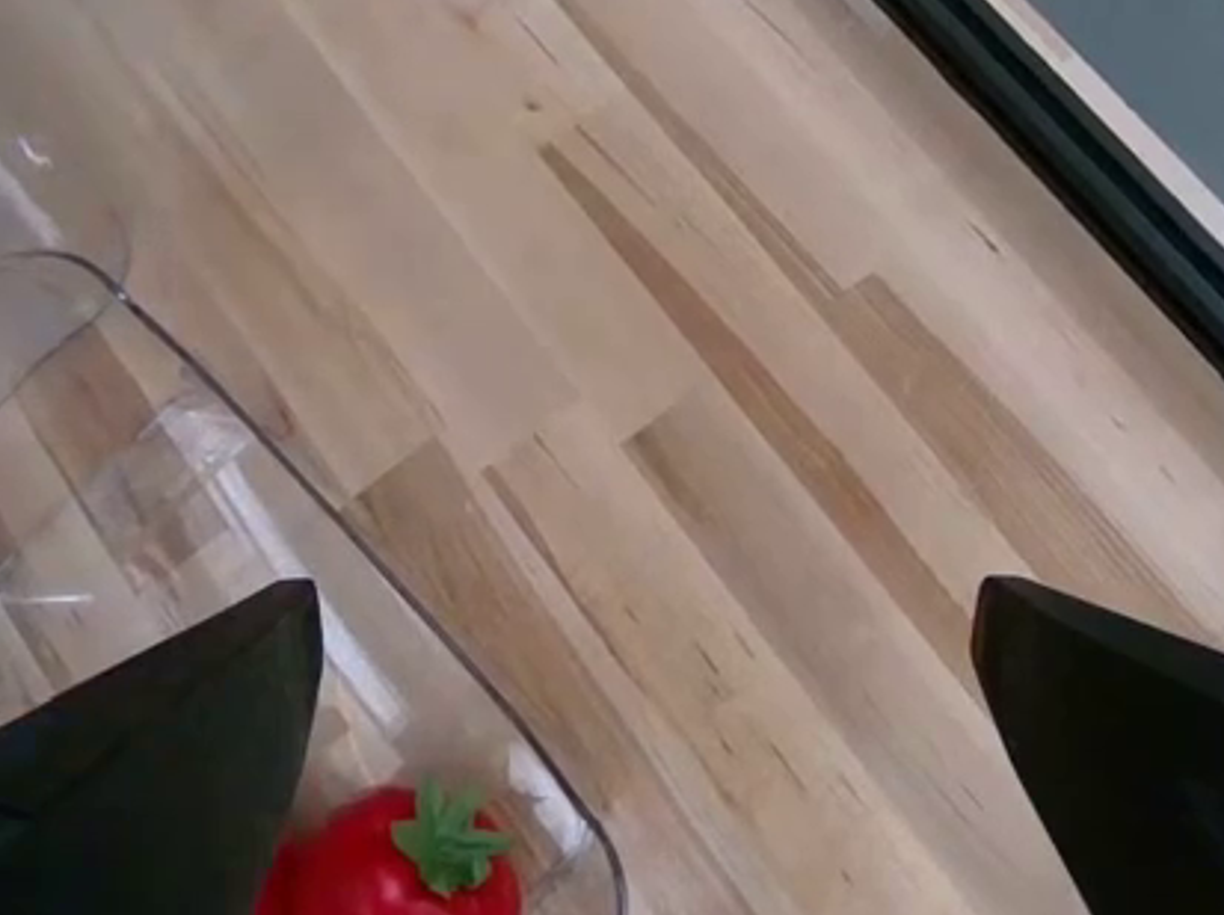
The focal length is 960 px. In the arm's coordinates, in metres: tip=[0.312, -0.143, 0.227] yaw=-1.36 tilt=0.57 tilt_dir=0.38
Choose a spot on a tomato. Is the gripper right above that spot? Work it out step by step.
Tomato: pixel (410, 898)
Spot straight below the gripper: (677, 642)
Offset right in the image: about -0.076 m
Offset up in the image: about -0.073 m
Image right, in the arm's axes = (cos(yaw), sin(yaw)) = (cos(-1.36), sin(-1.36)) = (0.209, -0.978)
Image up, in the arm's axes = (-sin(yaw), cos(yaw)) = (0.978, 0.209)
Move = offset right * image right + offset up * image up = -0.076 * (0.209, -0.978) + (-0.073) * (0.978, 0.209) = (-0.087, 0.059) m
Target = tip + move = (0.312, -0.143) + (-0.087, 0.059) = (0.225, -0.084) m
Length of the move = sqrt((-0.087)^2 + 0.059^2) = 0.105 m
Lined up (within 0.02 m)? 0.105 >= 0.02, so no
